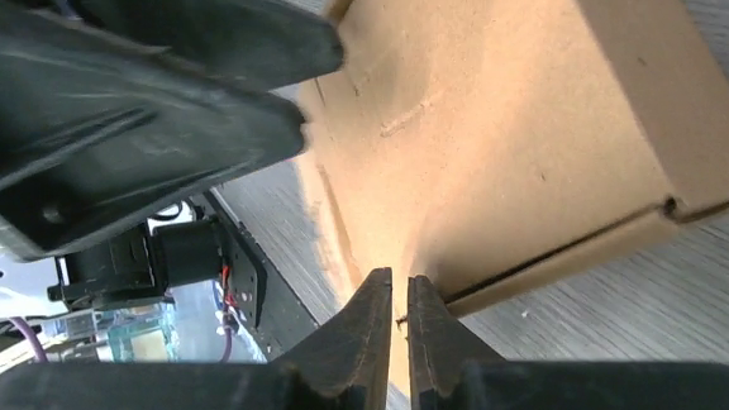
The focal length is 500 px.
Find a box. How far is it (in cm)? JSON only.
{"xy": [529, 118], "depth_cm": 11.2}
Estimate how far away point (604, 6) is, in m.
0.104
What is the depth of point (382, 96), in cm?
15.7
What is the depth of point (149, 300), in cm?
44.9
